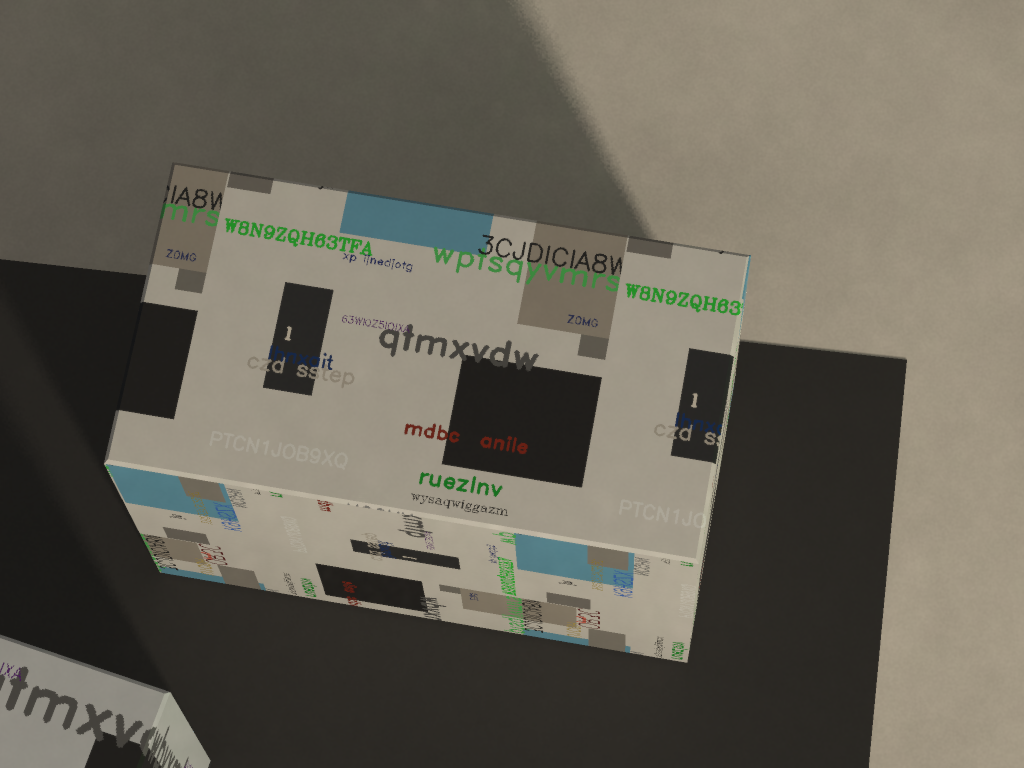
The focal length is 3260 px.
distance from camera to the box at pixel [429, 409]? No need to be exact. 65 cm
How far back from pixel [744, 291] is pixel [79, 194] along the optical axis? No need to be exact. 11 cm
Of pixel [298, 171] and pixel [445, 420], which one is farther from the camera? pixel [298, 171]
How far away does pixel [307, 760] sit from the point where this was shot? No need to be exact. 72 cm
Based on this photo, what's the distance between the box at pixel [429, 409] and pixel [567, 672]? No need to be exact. 10 cm
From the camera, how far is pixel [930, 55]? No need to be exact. 77 cm
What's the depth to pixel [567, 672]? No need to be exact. 73 cm
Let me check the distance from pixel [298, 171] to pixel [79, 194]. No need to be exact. 5 cm
